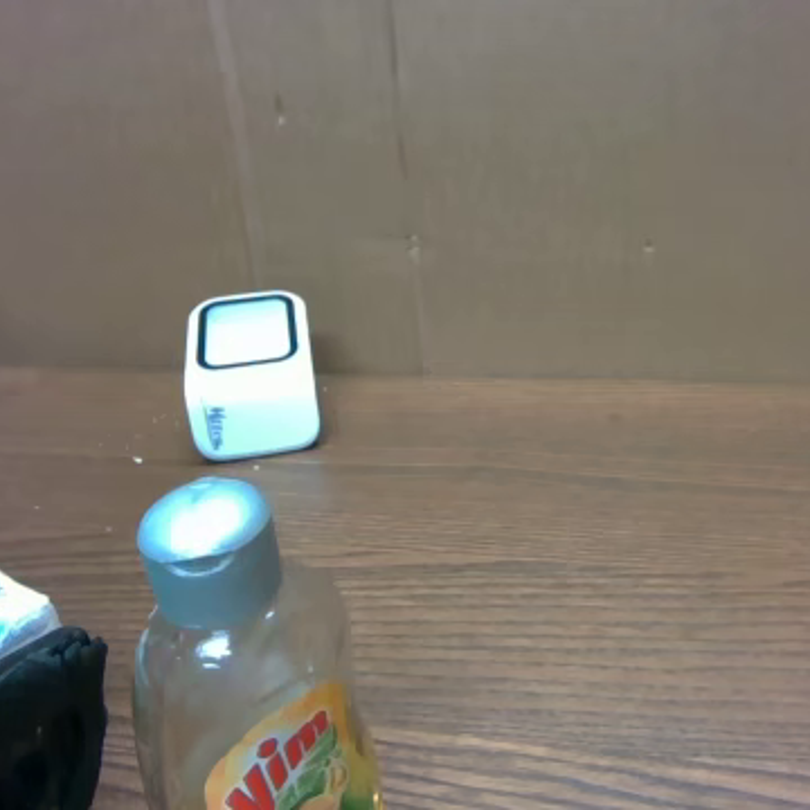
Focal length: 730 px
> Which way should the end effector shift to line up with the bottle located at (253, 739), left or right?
left
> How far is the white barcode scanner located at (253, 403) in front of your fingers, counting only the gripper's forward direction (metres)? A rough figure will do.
0.39
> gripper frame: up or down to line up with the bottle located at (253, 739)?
down
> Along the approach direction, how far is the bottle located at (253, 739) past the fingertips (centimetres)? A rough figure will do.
6
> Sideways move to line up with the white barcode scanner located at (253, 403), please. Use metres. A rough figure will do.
0.17 to the left
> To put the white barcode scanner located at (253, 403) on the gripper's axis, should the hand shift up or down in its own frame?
down
